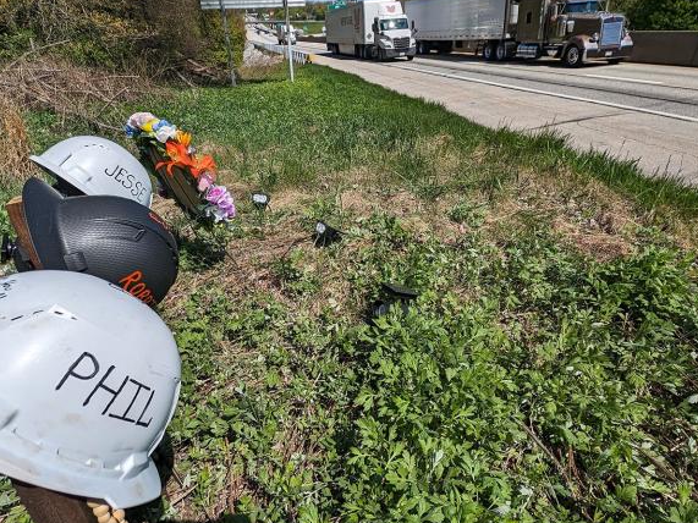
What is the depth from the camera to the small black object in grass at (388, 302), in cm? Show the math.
Edges: (367, 320), (418, 293)
Real size parallel to the image plane ≈ 40.9 cm
Size in the image = √((418 - 367)² + (320 - 293)²) = 58 px
Focal length ≈ 430 px
Distance from the camera = focal length · real size / size in the image = 430 · 40.9 / 58 = 303.2 cm
